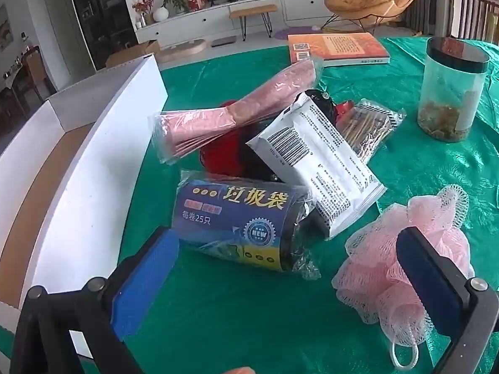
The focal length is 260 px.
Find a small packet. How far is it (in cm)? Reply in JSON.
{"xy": [241, 220], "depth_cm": 18.8}
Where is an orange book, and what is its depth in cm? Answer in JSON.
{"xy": [348, 48], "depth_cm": 51.9}
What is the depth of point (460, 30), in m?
1.88
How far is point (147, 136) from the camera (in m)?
0.37
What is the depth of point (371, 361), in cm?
13.9
